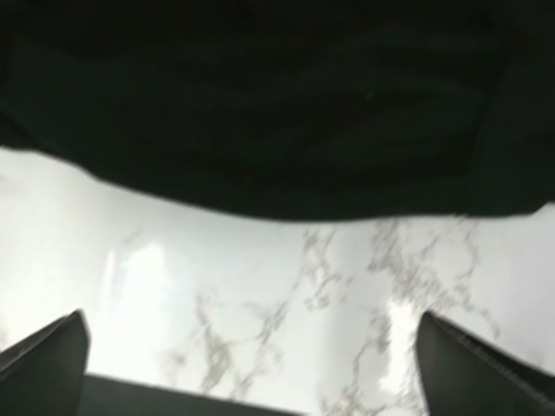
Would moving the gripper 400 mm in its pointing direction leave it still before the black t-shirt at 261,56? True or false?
false
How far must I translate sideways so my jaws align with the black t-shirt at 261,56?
right by 5 mm
